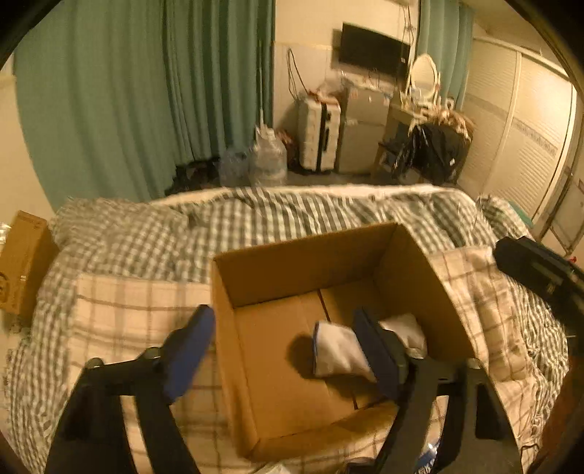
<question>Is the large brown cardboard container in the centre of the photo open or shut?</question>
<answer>Open</answer>
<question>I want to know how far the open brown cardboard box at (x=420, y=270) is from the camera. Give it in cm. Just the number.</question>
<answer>20</answer>
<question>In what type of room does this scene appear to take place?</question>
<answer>A bedroom</answer>
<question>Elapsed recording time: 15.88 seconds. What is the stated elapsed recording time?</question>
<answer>The stated elapsed recording time is 15.88 seconds.</answer>
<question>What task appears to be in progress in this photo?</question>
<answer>Moving items into or out of a box</answer>
